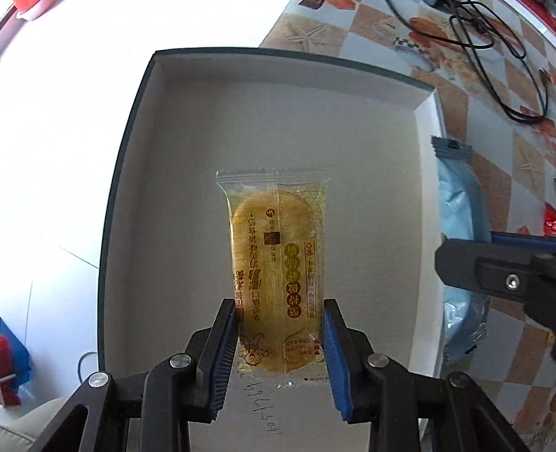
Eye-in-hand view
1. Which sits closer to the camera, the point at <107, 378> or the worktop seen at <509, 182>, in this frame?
The point at <107, 378>.
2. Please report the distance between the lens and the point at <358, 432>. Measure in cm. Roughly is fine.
16 centimeters.
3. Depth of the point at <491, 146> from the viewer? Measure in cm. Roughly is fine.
21 centimeters.
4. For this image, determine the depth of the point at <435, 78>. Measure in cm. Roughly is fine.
22 centimeters.
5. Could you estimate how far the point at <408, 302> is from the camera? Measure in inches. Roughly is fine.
7 inches.
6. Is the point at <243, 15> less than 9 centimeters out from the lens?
No.
